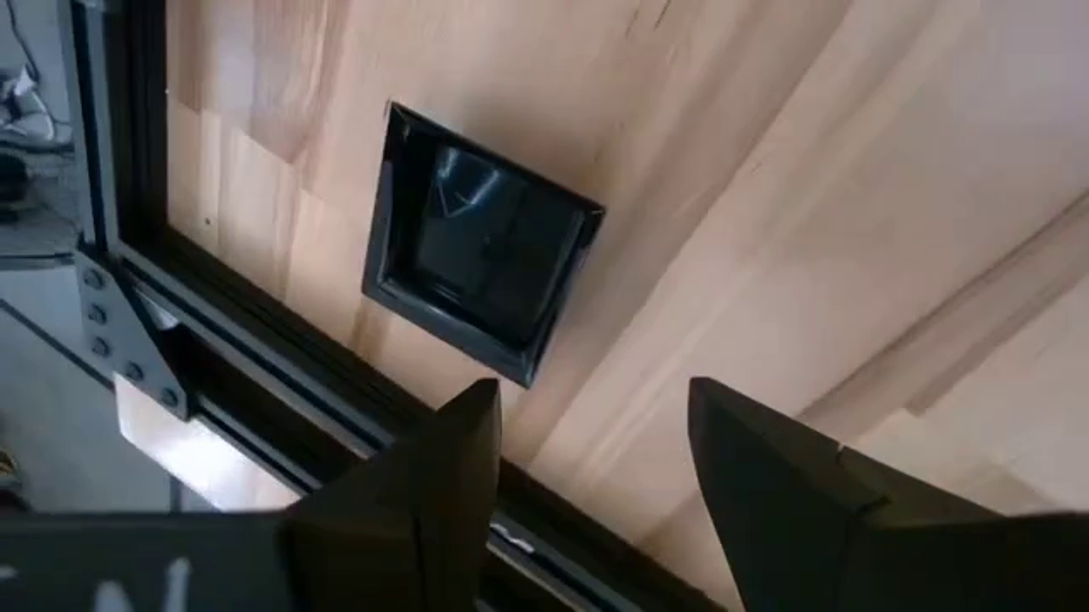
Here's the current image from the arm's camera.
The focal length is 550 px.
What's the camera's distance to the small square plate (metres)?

approximately 0.154 m

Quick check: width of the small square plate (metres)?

approximately 0.059 m

